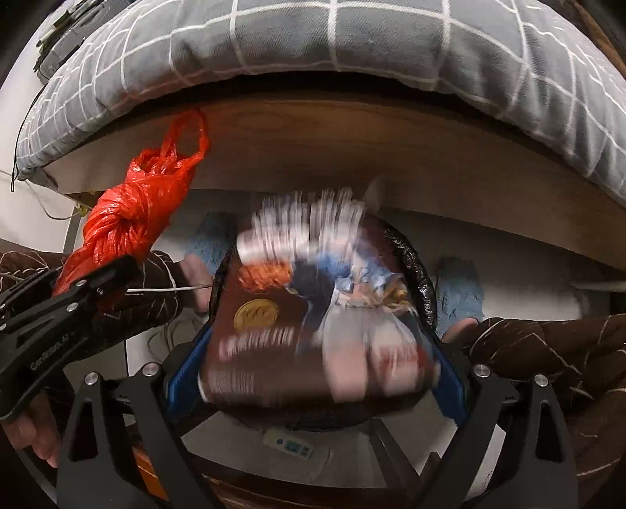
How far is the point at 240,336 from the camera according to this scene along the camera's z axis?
9.2 centimetres

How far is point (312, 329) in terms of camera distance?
0.092 metres

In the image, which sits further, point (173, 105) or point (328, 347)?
point (173, 105)

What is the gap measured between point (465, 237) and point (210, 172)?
1.769 feet

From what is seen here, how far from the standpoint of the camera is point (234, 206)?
57.0cm

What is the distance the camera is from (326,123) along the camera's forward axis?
0.159m

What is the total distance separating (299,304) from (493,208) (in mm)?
244

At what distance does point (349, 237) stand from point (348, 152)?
0.104 m

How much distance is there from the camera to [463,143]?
14.0 centimetres

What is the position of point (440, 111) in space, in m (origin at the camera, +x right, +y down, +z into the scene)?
(0.080, -0.094, 0.122)

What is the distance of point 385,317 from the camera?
3.57 inches

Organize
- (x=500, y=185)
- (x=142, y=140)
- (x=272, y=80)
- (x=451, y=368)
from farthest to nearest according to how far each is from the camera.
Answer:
1. (x=142, y=140)
2. (x=500, y=185)
3. (x=272, y=80)
4. (x=451, y=368)

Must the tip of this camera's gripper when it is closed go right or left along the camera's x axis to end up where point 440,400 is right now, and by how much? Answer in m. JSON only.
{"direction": "right", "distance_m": 0.046}

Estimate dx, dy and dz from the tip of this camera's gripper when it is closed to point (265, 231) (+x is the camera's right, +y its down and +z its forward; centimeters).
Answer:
(-3.2, -5.0, 0.9)

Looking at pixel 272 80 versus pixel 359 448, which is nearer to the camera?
pixel 272 80

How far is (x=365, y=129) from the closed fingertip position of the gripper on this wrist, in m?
0.136

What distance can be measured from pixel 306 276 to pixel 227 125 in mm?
152

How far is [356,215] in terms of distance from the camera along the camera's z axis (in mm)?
134

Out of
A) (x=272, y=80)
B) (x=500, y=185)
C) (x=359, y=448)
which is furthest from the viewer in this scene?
(x=359, y=448)

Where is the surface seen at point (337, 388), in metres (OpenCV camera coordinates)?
(0.006, 0.045, 0.073)

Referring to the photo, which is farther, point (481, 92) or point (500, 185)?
point (500, 185)

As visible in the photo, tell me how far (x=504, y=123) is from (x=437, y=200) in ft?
0.416

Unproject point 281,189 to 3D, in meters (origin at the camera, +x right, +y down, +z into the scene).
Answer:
(-0.045, -0.081, 0.287)

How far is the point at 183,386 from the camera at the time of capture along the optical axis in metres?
0.067

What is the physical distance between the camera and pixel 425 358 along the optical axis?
77 mm

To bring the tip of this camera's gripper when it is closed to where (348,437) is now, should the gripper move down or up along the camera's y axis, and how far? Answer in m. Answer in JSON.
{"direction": "down", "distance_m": 0.393}

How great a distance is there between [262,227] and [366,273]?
7.0cm
